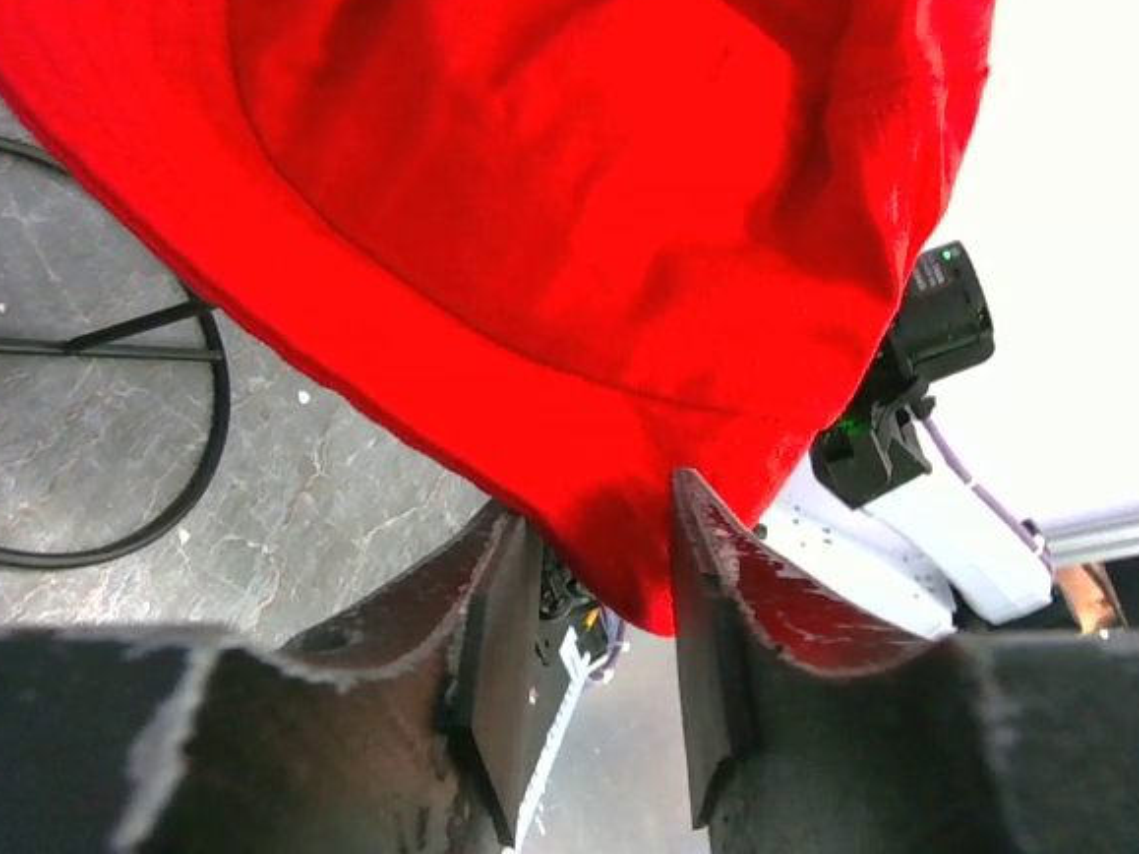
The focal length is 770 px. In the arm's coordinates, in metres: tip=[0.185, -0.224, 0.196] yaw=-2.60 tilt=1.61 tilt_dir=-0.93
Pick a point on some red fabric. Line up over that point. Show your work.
Red fabric: pixel (577, 189)
Where the gripper would land: (601, 479)
Offset right in the image ≈ -0.035 m
Offset up in the image ≈ 0.045 m
Image right, in the arm's axes = (cos(yaw), sin(yaw)) = (cos(-2.60), sin(-2.60)) = (-0.857, -0.516)
Image up, in the arm's axes = (-sin(yaw), cos(yaw)) = (0.516, -0.857)
Move = offset right * image right + offset up * image up = -0.035 * (-0.857, -0.516) + 0.045 * (0.516, -0.857) = (0.053, -0.021) m
New position = tip + move = (0.185, -0.224) + (0.053, -0.021) = (0.238, -0.245) m
Distance to move = sqrt(0.053^2 + (-0.021)^2) = 0.057 m
Lined up to begin with (within 0.02 m)? 0.057 >= 0.02, so no
